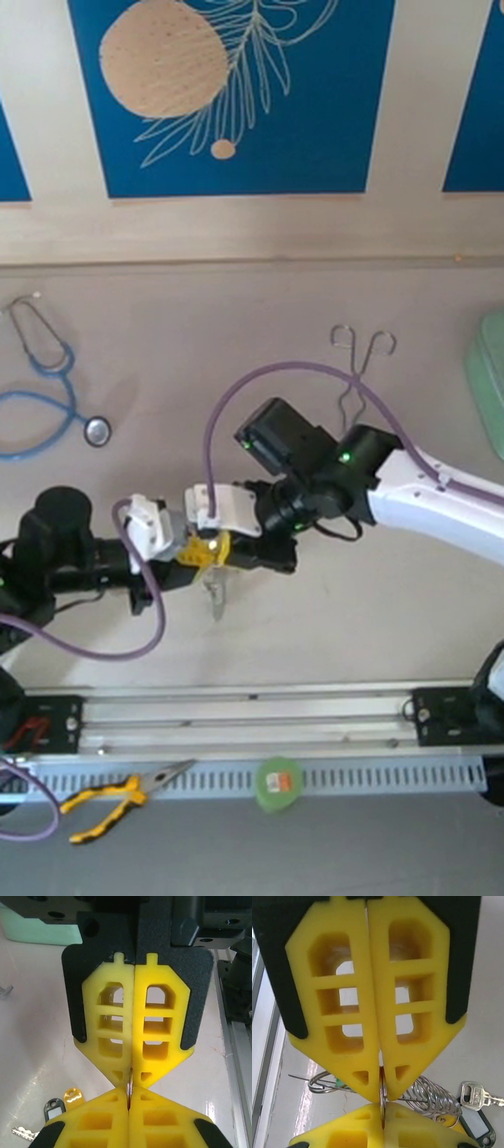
distance from fingertips to the silver key at (487, 1098)? About 6.3 inches.
